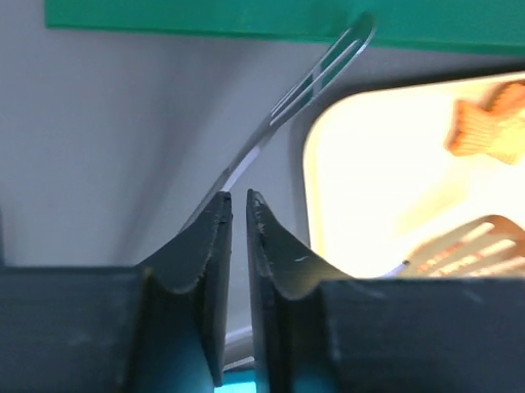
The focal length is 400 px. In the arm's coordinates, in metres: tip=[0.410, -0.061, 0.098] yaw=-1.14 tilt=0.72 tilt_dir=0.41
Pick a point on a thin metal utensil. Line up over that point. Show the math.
Thin metal utensil: at (354, 41)
Where the gripper would land: (236, 164)
Gap right in the picture ≈ 0.061 m
Gap up in the picture ≈ 0.066 m
Picture right, in the arm's axes = (cos(yaw), sin(yaw)) = (cos(-1.14), sin(-1.14)) = (0.418, -0.909)
Picture up, in the arm's axes = (-sin(yaw), cos(yaw)) = (0.909, 0.418)
Move = gap right × picture right + gap up × picture up = 0.061 × (0.418, -0.909) + 0.066 × (0.909, 0.418) = (0.085, -0.028) m
Target = tip + move = (0.410, -0.061) + (0.085, -0.028) = (0.495, -0.089) m
Length of the move = √(0.085² + (-0.028)²) = 0.089 m
Already lined up (within 0.02 m)? 0.089 ≥ 0.02, so no
